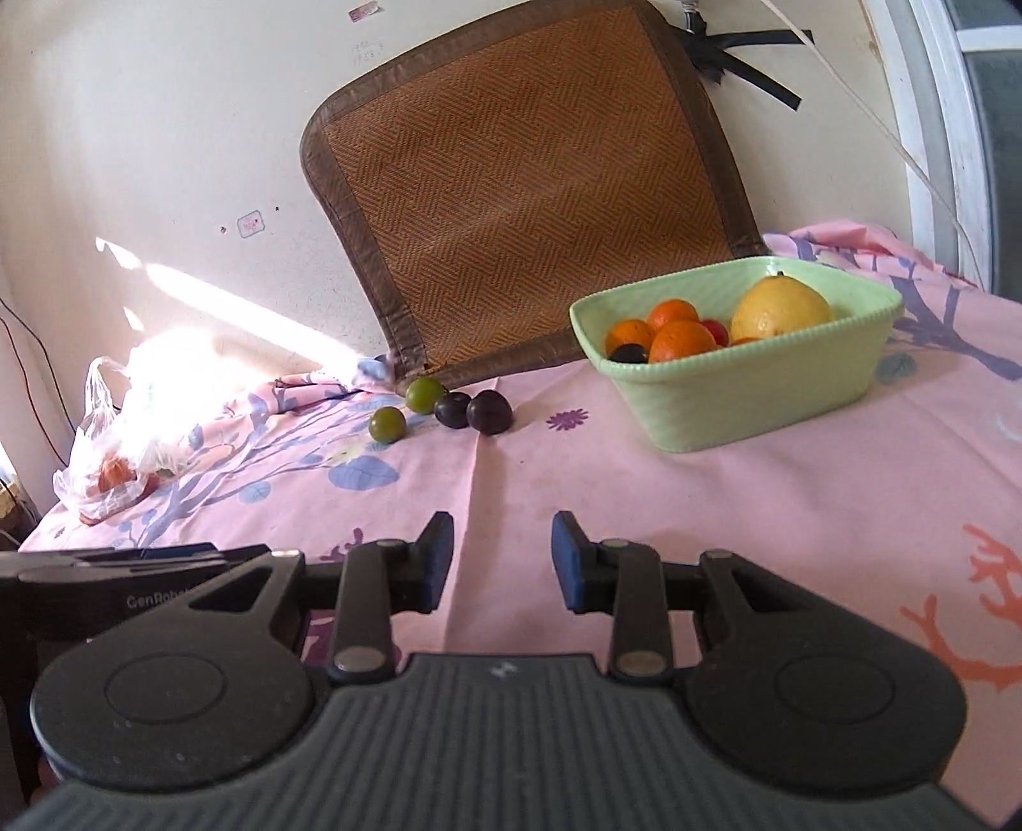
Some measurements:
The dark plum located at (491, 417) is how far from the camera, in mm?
288 mm
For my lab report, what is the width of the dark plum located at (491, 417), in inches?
1.1 in
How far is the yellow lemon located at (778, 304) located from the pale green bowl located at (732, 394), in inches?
2.6 in
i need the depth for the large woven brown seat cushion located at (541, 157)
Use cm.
39.2 cm
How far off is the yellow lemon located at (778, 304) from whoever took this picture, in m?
0.211 m
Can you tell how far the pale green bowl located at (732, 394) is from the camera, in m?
0.189 m
